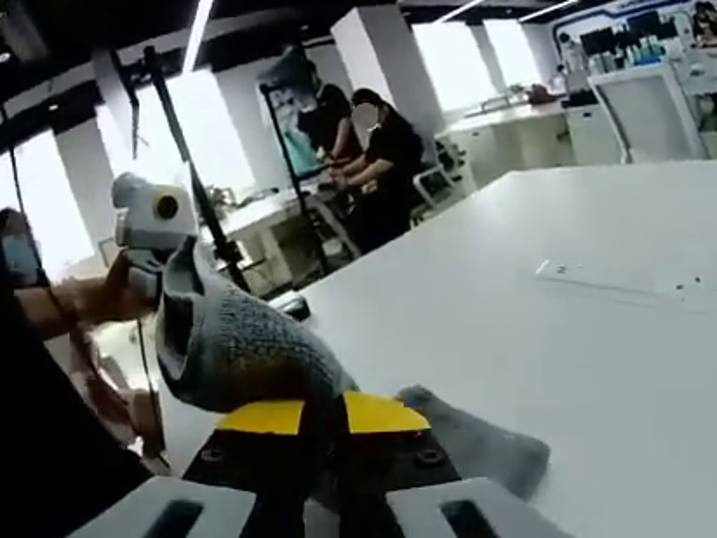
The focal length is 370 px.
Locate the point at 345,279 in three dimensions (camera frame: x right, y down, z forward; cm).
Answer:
(-2.8, 2.2, 79.4)

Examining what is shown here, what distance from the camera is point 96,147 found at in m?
3.20

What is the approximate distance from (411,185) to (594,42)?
14.534 feet

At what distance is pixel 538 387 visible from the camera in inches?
13.10

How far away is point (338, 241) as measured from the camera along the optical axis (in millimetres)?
2707

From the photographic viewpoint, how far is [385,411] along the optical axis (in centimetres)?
10.1

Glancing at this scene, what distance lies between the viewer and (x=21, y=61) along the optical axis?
5.867ft

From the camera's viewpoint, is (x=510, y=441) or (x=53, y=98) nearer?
(x=510, y=441)

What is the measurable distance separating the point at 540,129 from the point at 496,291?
303.7cm

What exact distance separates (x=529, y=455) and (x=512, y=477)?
2.6cm

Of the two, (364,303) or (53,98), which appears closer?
(364,303)

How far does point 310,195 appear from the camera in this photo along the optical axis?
2.30m

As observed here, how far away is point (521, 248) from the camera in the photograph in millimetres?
634

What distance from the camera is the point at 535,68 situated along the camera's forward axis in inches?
209.44

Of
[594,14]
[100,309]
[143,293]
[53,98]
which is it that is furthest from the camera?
[594,14]

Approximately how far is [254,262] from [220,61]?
8.974 feet

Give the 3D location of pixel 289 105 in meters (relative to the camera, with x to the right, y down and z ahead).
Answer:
(-0.374, -0.919, 1.900)

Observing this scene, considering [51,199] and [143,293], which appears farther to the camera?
[51,199]

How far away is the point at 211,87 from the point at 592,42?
17.941 feet

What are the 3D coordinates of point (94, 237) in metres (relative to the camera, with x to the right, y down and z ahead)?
(-2.917, -0.279, 3.328)

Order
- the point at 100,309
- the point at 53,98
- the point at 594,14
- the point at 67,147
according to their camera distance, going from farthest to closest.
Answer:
the point at 594,14 > the point at 67,147 > the point at 53,98 > the point at 100,309

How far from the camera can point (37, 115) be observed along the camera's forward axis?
2668mm

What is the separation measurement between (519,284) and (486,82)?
5.75 meters
